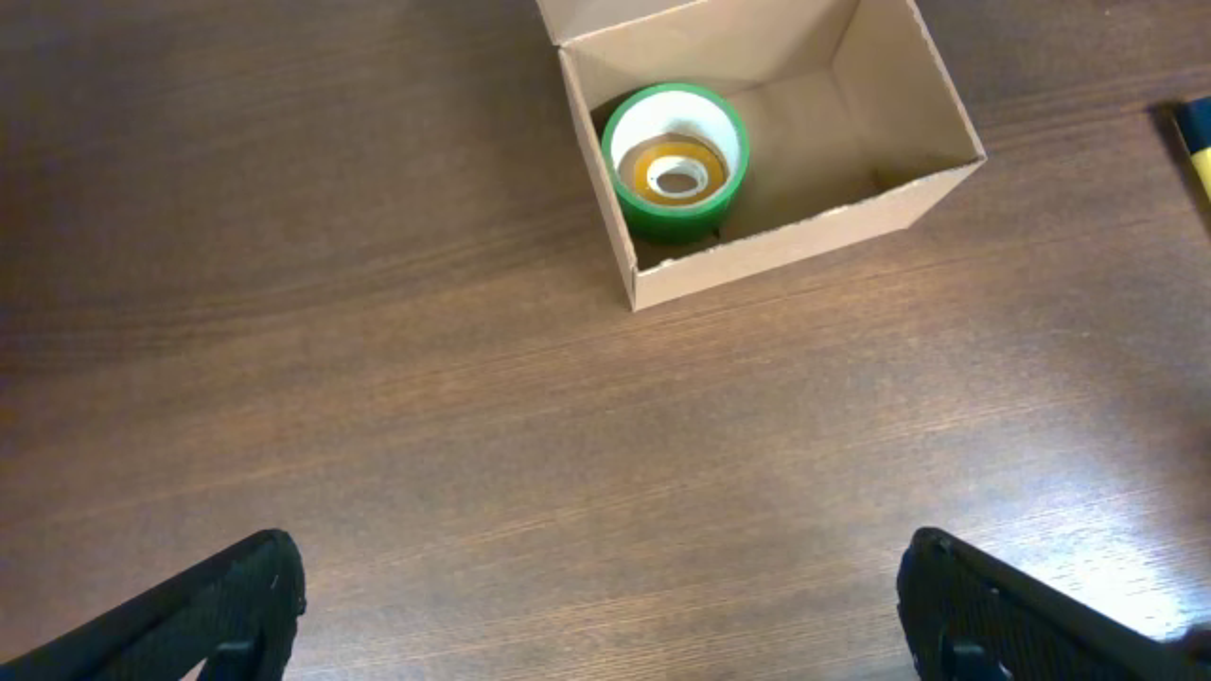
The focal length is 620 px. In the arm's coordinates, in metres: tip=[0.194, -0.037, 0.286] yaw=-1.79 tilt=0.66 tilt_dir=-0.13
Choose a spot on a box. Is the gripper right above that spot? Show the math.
Box: pixel (825, 69)
Spot straight below the gripper: (636, 489)
Gap right in the picture ≈ 0.135 m
Gap up in the picture ≈ 0.294 m
Picture right, in the arm's axes = (cos(yaw), sin(yaw)) = (cos(-1.79), sin(-1.79)) = (-0.217, -0.976)
Picture up, in the arm's axes = (-sin(yaw), cos(yaw)) = (0.976, -0.217)
Move = gap right × picture right + gap up × picture up = 0.135 × (-0.217, -0.976) + 0.294 × (0.976, -0.217) = (0.258, -0.196) m
Goal = tip + move = (0.194, -0.037) + (0.258, -0.196) = (0.452, -0.233) m
Length of the move = √(0.258² + (-0.196)²) = 0.324 m
Lined up (within 0.02 m)? 0.324 ≥ 0.02, so no
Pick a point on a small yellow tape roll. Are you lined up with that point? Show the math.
Small yellow tape roll: pixel (663, 150)
Spot straight below the gripper: (636, 489)
Gap right in the picture ≈ 0.017 m
Gap up in the picture ≈ 0.222 m
Picture right, in the arm's axes = (cos(yaw), sin(yaw)) = (cos(-1.79), sin(-1.79)) = (-0.217, -0.976)
Picture up, in the arm's axes = (-sin(yaw), cos(yaw)) = (0.976, -0.217)
Move = gap right × picture right + gap up × picture up = 0.017 × (-0.217, -0.976) + 0.222 × (0.976, -0.217) = (0.213, -0.065) m
Goal = tip + move = (0.194, -0.037) + (0.213, -0.065) = (0.407, -0.102) m
Length of the move = √(0.213² + (-0.065)²) = 0.223 m
Lined up (within 0.02 m)? 0.223 ≥ 0.02, so no
